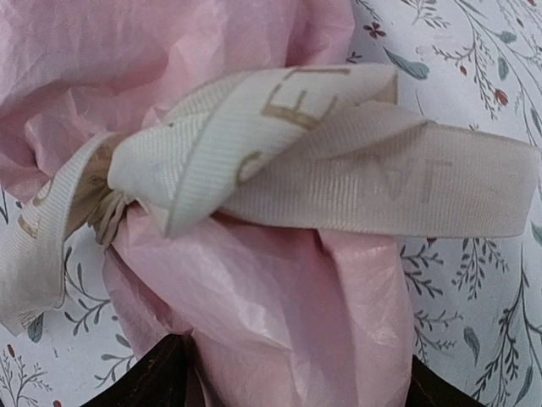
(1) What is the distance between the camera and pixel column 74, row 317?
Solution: The distance from the camera to pixel column 74, row 317 comes out to 11.1cm.
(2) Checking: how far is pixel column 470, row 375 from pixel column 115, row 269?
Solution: Between pixel column 470, row 375 and pixel column 115, row 269, the distance is 17.6cm.
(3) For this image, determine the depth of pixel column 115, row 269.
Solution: As far as I can tell, pixel column 115, row 269 is 10.5cm from the camera.
